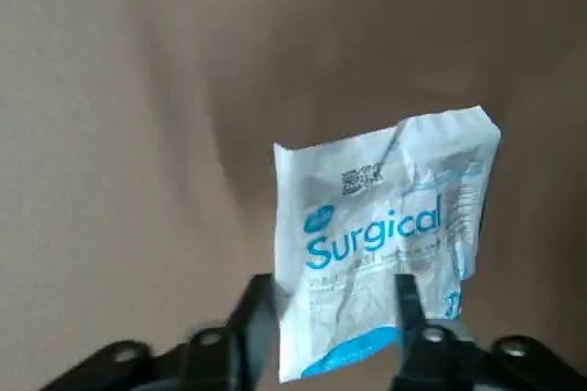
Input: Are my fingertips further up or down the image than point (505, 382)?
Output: In the image, the fingertips appear further up.
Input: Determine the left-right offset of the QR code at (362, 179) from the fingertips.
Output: The arm's lateral step to align the jaws with the QR code at (362, 179) is 0.9 cm right.
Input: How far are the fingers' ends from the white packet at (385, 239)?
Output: The separation between the fingertips and the white packet at (385, 239) measures 3.2 cm.
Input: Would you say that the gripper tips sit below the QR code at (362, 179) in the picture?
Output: Yes.
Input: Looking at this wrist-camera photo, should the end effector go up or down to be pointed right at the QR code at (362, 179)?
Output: From the wrist cam's viewpoint, getting the tool on the QR code at (362, 179) means going up.
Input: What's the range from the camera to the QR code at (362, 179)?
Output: The camera sees the QR code at (362, 179) at a depth of 12.8 cm.
